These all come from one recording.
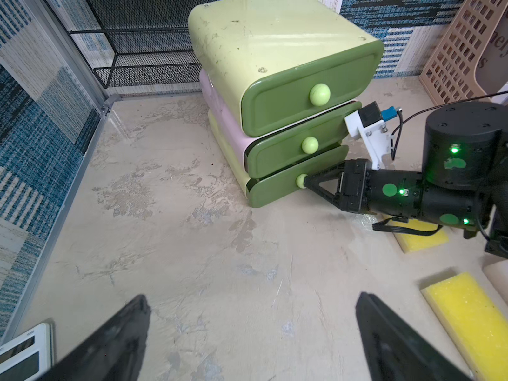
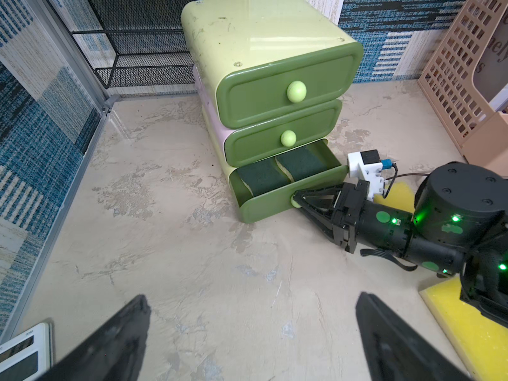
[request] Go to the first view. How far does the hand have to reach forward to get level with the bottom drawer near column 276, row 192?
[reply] 267 millimetres
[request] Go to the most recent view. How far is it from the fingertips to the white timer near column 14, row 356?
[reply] 382 millimetres
